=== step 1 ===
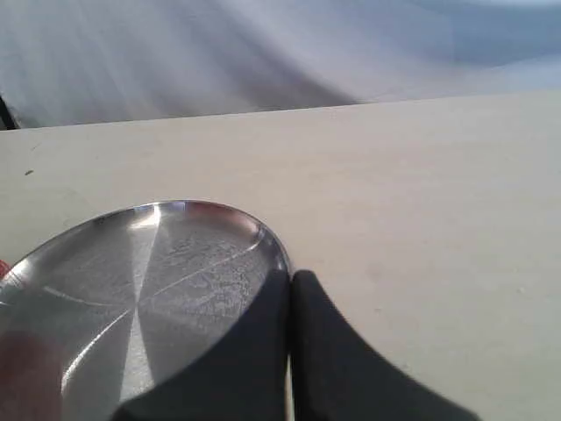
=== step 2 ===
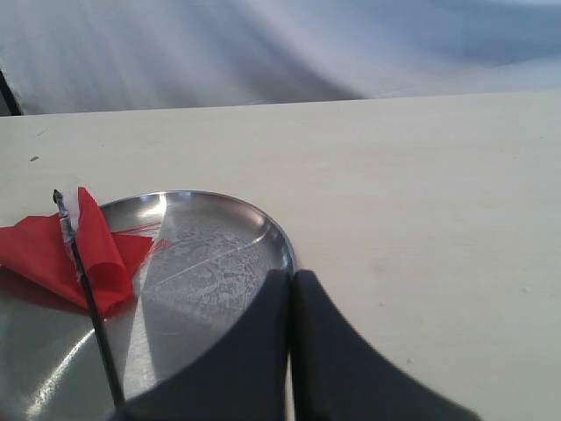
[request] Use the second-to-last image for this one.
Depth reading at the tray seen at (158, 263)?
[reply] 408 mm.
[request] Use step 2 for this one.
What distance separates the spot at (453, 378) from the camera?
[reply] 288 mm.
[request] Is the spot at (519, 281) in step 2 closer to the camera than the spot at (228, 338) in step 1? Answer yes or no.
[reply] No.
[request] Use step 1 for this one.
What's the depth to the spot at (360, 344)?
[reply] 79 mm.
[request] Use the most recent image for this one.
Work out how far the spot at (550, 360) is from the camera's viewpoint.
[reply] 294 mm.
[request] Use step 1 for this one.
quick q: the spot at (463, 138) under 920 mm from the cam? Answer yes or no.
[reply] Yes.
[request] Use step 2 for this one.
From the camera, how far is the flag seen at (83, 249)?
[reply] 381 mm.
